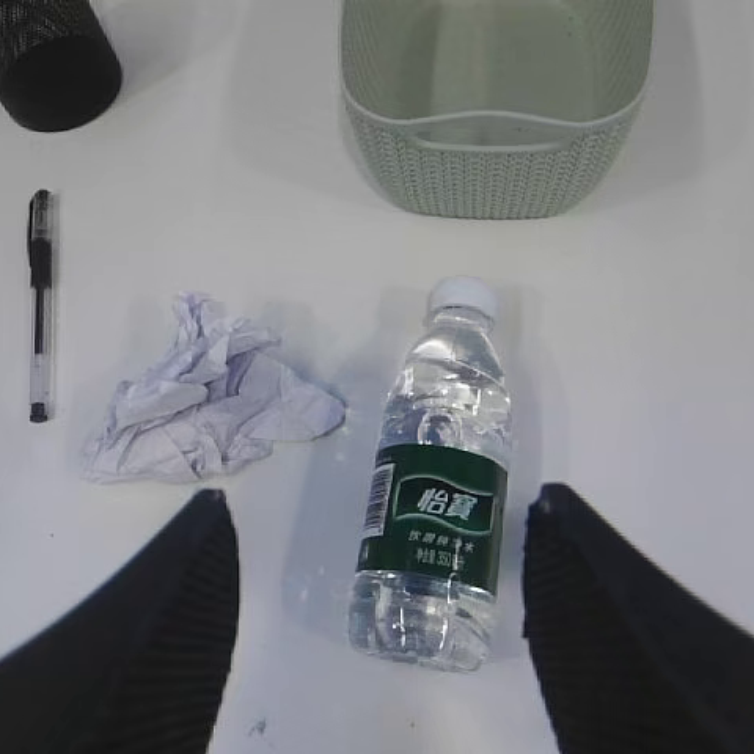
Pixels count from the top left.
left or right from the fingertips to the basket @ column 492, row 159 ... right
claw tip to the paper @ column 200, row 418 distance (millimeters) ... 266
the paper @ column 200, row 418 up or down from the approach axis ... down
